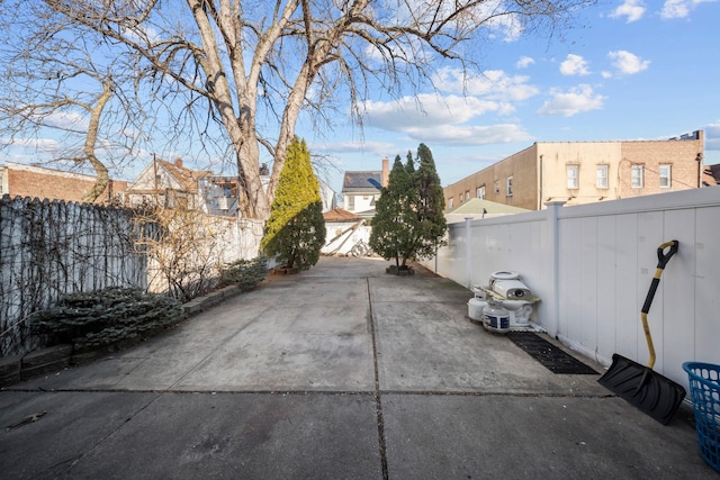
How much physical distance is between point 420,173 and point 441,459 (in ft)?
26.0

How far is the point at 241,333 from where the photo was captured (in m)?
4.16

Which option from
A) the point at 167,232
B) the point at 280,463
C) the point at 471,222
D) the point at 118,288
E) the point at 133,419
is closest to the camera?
the point at 280,463

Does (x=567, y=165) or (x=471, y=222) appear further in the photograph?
(x=567, y=165)

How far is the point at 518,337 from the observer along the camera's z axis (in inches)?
153

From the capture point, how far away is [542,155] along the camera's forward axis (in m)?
15.3

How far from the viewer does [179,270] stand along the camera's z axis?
5.51 meters

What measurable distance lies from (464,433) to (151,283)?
5.26 meters

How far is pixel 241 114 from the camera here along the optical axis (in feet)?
34.4

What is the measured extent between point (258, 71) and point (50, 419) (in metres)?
11.4

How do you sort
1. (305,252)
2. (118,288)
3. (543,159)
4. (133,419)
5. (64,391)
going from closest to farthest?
(133,419) < (64,391) < (118,288) < (305,252) < (543,159)

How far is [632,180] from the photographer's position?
628 inches

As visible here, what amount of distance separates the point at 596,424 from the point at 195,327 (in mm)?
4715

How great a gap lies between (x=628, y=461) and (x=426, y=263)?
1005cm

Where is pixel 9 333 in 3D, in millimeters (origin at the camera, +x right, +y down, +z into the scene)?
(-3472, 925, 2990)

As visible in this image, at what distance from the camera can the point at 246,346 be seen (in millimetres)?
3635

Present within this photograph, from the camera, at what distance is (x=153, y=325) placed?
381cm

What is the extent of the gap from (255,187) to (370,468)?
10.2 metres

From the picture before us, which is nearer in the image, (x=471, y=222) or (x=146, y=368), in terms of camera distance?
(x=146, y=368)

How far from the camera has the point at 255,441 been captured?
1962mm

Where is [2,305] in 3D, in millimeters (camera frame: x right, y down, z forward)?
(-3505, 640, 2961)

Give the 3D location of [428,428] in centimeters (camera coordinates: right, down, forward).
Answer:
(47, 130, 208)

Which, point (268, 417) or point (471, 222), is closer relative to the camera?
point (268, 417)
